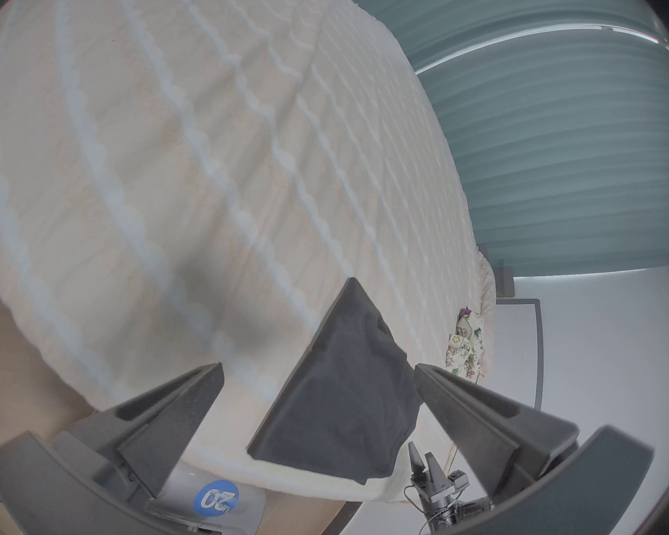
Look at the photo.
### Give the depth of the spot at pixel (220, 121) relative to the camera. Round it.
14 cm

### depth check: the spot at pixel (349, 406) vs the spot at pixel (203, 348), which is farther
the spot at pixel (349, 406)

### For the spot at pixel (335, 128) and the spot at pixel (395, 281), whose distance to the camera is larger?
the spot at pixel (395, 281)

